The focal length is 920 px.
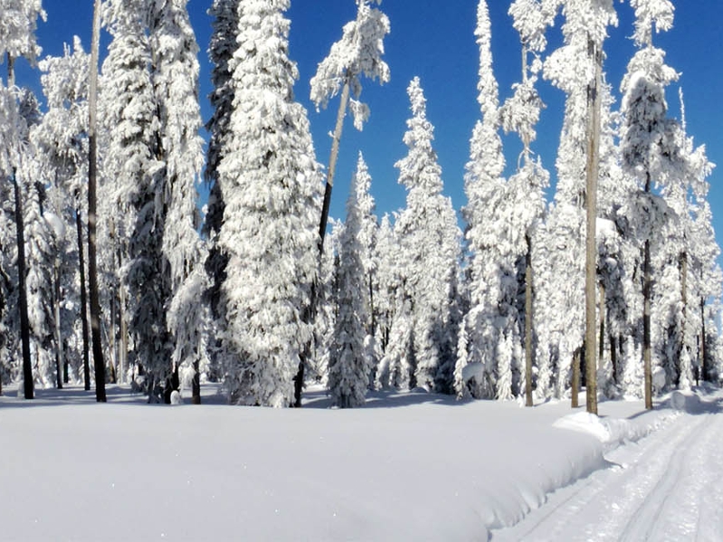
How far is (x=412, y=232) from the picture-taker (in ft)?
187

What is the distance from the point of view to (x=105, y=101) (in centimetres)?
2622

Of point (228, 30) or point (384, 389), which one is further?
point (384, 389)

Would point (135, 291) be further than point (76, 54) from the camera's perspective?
No

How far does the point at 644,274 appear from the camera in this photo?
39051mm

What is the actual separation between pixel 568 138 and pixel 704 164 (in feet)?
55.8

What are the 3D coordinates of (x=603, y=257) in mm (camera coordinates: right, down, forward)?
(9713, -563, 40673)

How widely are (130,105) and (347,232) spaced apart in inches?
323

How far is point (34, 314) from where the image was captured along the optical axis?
35.1 m

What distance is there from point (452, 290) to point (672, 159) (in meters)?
17.4

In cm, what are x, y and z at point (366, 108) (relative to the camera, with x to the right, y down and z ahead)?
(10, -503, 2895)

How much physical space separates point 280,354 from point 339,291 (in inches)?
211

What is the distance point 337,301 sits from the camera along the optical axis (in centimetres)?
3021

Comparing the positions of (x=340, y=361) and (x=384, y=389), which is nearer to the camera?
(x=340, y=361)

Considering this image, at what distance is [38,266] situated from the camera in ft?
115

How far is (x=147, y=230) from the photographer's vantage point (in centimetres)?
2646

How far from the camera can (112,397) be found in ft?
106

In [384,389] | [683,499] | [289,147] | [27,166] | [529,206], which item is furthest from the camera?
[384,389]

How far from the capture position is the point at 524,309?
138ft

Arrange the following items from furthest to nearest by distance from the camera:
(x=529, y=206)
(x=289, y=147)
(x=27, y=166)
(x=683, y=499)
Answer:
(x=529, y=206) > (x=27, y=166) > (x=289, y=147) > (x=683, y=499)

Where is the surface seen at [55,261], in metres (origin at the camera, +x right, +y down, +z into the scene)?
(-14.78, -0.49, 42.89)

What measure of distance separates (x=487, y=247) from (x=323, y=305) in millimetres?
14237

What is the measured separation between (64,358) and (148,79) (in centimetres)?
2934
